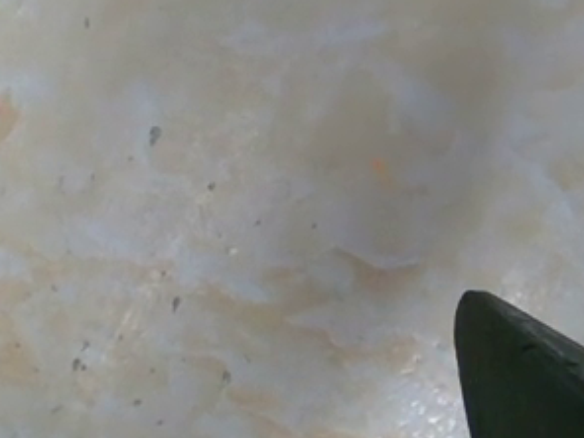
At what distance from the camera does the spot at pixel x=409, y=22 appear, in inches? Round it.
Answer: Close to 11 in.
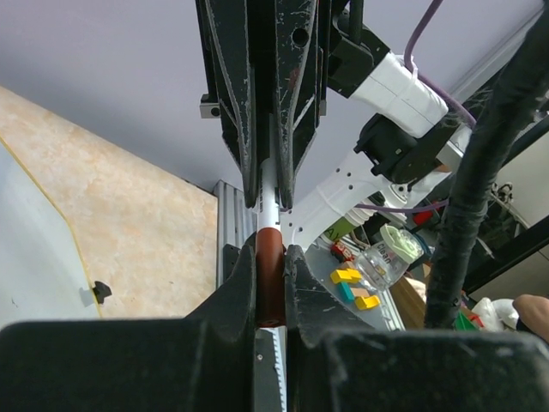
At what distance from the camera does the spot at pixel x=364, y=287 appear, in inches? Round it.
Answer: Close to 39 in.
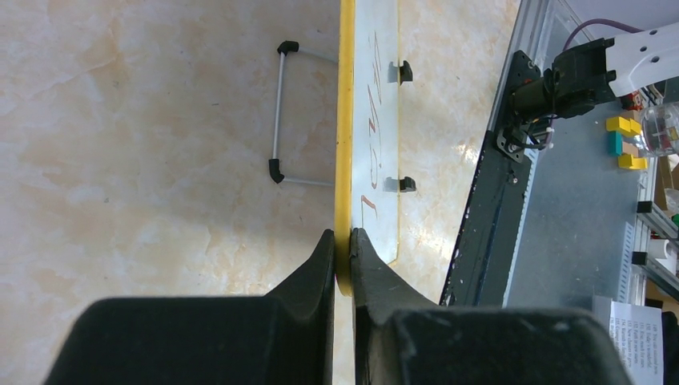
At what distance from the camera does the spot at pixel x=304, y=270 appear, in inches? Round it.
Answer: Close to 4 in.
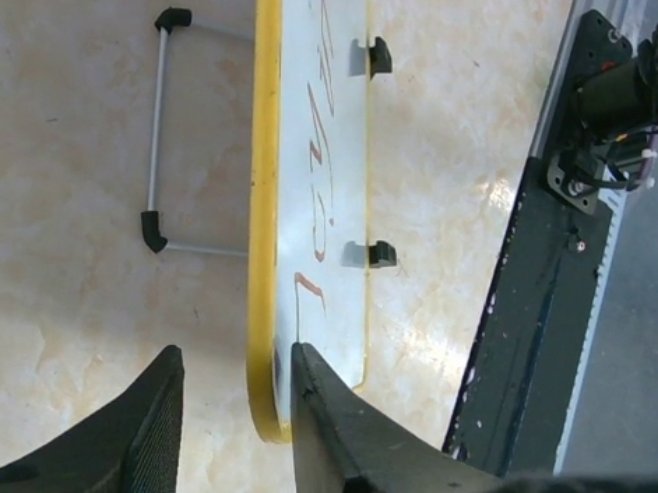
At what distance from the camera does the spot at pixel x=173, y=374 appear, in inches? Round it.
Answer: Close to 5 in.
